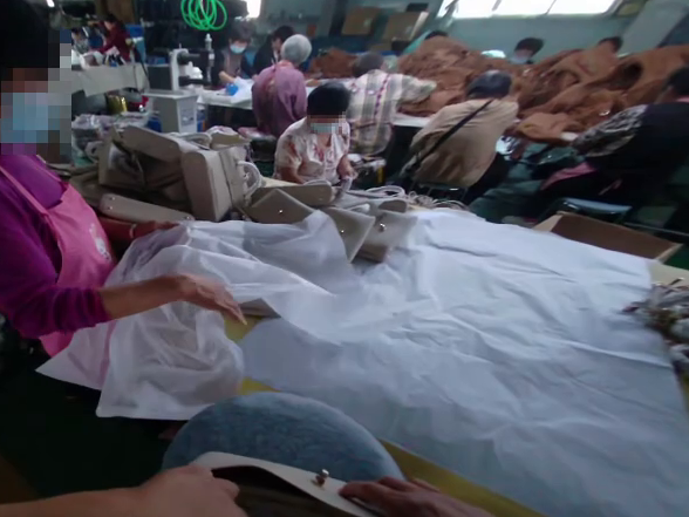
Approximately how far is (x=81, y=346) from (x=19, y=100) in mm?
581

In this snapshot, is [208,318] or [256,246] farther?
[256,246]

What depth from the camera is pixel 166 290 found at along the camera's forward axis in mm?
502

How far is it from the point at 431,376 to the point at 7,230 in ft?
2.748

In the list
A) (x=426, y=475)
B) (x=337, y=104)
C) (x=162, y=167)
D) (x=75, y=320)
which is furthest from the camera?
(x=337, y=104)

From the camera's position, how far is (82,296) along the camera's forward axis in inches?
17.10

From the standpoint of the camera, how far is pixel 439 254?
1.294m

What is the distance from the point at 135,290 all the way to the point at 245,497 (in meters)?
0.363

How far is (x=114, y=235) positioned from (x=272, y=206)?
1.515 ft

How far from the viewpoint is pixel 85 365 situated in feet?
1.993

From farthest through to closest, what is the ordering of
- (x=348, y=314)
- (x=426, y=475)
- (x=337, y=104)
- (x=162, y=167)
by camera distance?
1. (x=337, y=104)
2. (x=162, y=167)
3. (x=348, y=314)
4. (x=426, y=475)

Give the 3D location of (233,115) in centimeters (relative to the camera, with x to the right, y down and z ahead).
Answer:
(-108.3, -190.6, 374.4)

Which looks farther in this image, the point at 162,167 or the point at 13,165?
the point at 162,167

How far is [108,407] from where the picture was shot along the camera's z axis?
0.508 metres

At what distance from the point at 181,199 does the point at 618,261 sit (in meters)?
1.339

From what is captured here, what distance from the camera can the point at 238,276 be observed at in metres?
0.720

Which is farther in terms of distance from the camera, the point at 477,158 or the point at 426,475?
the point at 477,158

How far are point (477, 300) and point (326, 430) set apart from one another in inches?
28.89

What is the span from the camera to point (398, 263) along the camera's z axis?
46.96 inches

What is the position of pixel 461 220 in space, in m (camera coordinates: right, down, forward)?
(0.357, -0.157, 1.499)

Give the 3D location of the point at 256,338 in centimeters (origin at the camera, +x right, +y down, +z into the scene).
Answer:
(-17.6, 22.5, 76.6)

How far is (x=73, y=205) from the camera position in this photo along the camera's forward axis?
1.908 feet

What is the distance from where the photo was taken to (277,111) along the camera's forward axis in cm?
261.4
